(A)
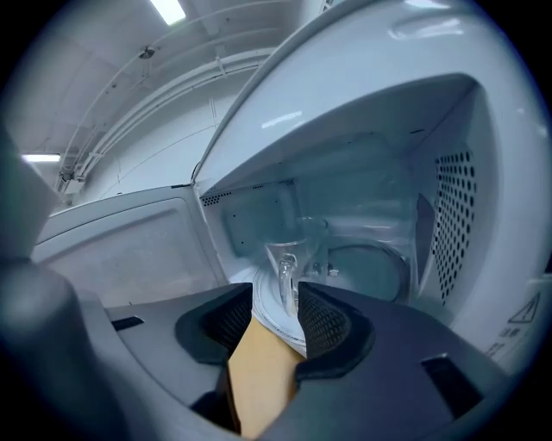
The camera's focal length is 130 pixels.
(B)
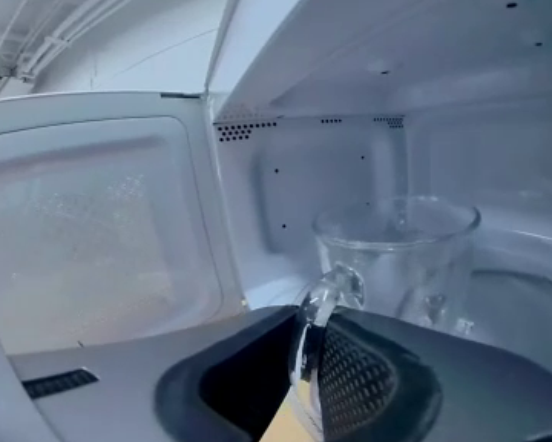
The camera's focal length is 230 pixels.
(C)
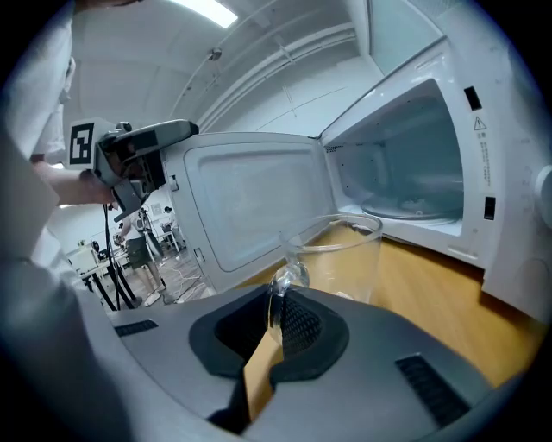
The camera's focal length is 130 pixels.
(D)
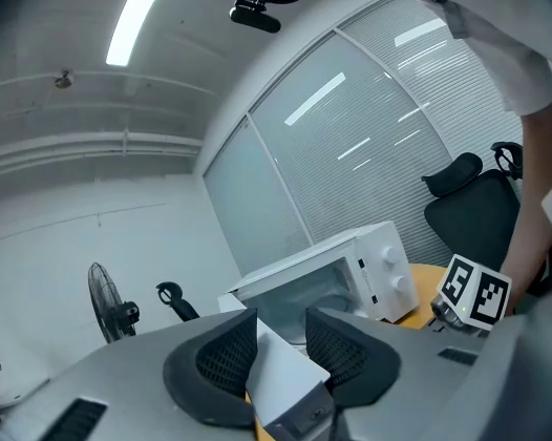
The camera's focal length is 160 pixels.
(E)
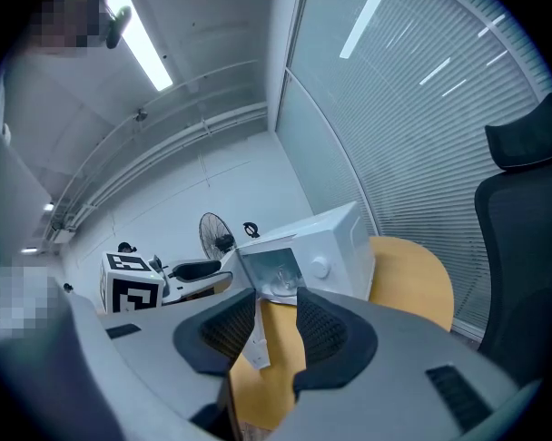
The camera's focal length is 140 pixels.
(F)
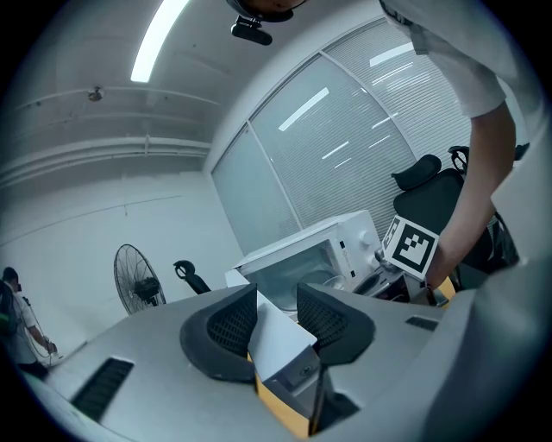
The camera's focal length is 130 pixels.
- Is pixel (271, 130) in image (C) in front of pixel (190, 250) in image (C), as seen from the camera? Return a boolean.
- false
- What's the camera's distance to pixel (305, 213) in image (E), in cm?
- 199.4 cm
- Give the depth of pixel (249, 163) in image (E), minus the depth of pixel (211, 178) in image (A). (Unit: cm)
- 194.6 cm
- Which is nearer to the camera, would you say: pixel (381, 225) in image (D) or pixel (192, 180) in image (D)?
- pixel (381, 225) in image (D)
